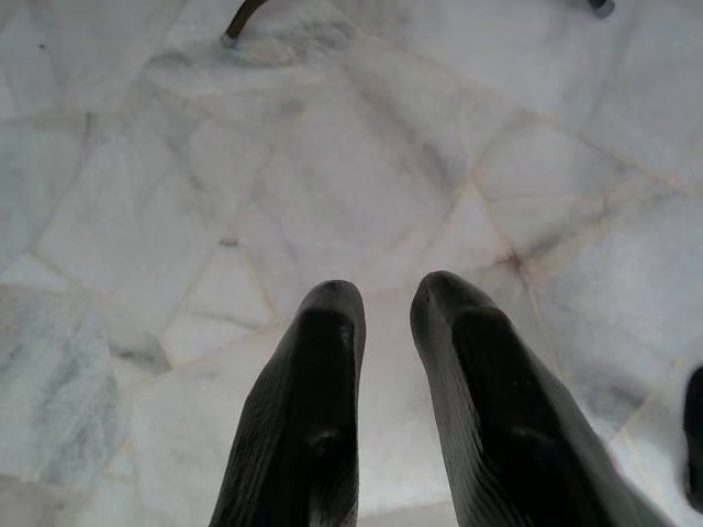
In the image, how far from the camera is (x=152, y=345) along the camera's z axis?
79.3cm

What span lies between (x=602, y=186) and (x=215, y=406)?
0.726 meters

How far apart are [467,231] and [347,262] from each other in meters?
0.201

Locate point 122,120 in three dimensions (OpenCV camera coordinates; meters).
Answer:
(-0.459, -0.283, 0.864)

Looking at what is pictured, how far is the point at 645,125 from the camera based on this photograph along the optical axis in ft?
2.286

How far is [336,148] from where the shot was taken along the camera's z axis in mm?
780

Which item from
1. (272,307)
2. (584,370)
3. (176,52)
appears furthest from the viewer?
(176,52)

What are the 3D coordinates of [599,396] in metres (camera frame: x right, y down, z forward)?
(0.353, 0.193, 0.647)

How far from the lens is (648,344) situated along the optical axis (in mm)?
647

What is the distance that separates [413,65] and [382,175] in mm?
213

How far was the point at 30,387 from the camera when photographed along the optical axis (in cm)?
82.2

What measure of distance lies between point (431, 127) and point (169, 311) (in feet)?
1.842

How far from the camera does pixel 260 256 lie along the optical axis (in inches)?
30.48

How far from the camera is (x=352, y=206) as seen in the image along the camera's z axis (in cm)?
75.6

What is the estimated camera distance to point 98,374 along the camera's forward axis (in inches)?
31.61

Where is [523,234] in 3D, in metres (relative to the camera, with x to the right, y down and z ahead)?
(0.262, -0.047, 0.701)

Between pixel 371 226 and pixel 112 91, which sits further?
pixel 112 91

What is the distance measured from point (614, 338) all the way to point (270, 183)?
1.994ft

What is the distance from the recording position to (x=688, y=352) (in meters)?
0.637

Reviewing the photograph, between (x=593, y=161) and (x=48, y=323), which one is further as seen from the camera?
(x=48, y=323)

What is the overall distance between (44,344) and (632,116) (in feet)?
3.618

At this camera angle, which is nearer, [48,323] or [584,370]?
[584,370]

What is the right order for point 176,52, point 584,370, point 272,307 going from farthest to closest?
point 176,52, point 272,307, point 584,370
